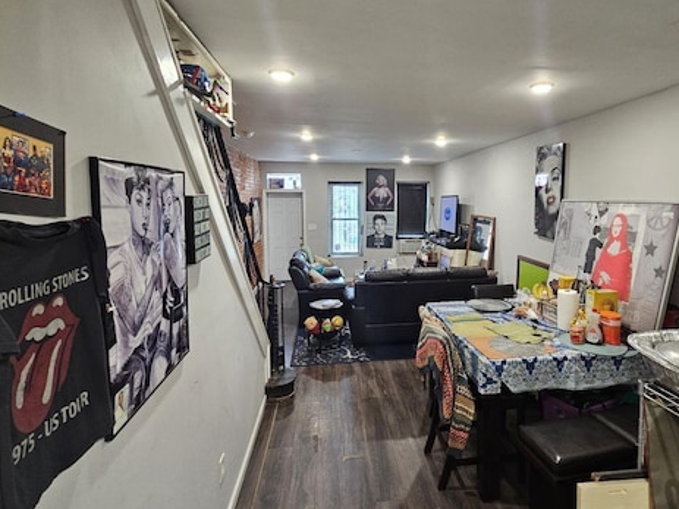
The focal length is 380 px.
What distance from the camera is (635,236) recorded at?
245cm

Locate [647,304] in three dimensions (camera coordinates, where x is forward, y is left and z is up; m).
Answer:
(2.32, -2.06, -0.33)

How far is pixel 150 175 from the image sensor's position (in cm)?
129

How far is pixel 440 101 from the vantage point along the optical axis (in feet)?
8.87

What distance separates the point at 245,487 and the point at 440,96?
110 inches

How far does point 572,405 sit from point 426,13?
2383 millimetres

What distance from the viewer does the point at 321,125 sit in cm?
378

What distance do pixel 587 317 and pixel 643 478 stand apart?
1.35 m

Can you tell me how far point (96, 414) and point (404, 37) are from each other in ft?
5.57

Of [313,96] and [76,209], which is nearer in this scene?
[76,209]

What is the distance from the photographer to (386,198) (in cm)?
808

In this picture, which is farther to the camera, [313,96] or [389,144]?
[389,144]

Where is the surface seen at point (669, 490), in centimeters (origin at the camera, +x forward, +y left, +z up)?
(101, -92, -65)

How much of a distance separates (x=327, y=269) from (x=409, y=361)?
2514mm

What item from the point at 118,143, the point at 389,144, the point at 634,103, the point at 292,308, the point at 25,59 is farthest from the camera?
the point at 292,308

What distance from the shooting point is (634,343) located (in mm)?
1134

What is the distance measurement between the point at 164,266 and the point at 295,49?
117 centimetres

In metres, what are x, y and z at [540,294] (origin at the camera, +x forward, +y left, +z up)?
(2.71, -1.52, -0.29)

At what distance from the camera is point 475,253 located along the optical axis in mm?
5421

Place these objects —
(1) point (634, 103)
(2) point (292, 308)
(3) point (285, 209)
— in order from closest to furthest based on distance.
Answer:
1. (1) point (634, 103)
2. (2) point (292, 308)
3. (3) point (285, 209)

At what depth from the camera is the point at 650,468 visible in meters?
1.00

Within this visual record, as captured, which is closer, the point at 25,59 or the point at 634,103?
the point at 25,59

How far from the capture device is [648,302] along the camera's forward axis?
7.59 feet
